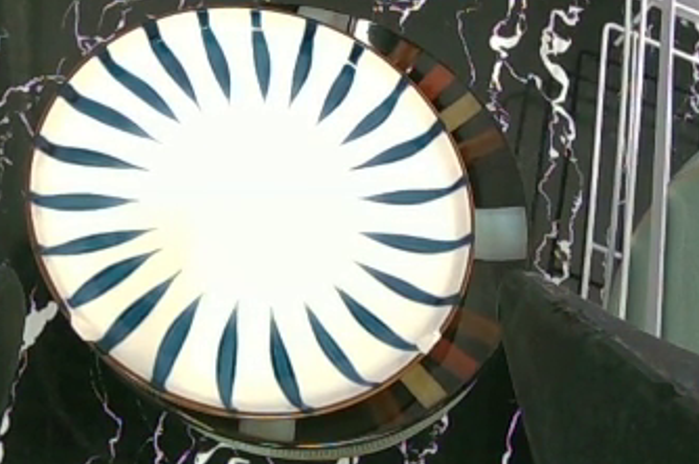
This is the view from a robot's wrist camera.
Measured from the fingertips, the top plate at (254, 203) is 9 in away.
